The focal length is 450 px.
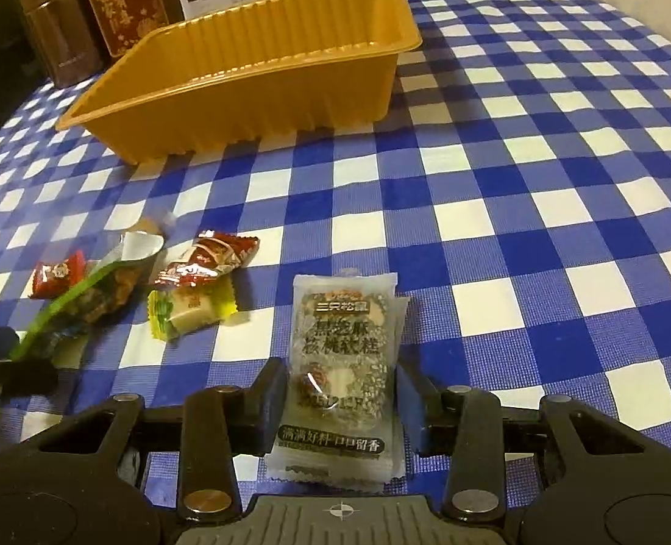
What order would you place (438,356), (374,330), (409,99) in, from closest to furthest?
(374,330) → (438,356) → (409,99)

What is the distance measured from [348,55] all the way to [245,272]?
0.457 feet

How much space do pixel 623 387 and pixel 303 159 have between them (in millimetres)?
231

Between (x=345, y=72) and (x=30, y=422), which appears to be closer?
(x=30, y=422)

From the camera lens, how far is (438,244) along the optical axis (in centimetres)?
22.2

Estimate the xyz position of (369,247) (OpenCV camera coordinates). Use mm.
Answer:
(17, -13, 229)

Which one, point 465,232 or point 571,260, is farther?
point 465,232

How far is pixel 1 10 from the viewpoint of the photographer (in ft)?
1.954

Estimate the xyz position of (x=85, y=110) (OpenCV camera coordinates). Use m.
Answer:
(-0.204, -0.129, 0.313)

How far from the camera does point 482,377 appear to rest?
169mm

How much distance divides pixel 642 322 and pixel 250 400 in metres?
0.167

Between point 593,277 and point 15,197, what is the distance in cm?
47.0

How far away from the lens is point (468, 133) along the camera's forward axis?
0.281 meters

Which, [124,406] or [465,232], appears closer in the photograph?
[124,406]

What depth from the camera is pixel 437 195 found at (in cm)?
24.6

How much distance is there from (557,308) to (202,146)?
0.895 ft

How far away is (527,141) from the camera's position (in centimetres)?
26.5

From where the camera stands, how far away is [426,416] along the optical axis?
93 mm

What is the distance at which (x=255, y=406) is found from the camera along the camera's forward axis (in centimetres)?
9.7

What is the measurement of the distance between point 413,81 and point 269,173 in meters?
0.148

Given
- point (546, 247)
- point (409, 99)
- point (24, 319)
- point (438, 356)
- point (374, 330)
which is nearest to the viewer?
point (374, 330)

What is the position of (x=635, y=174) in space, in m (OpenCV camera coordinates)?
(0.180, -0.058, 0.227)

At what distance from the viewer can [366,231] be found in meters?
0.237
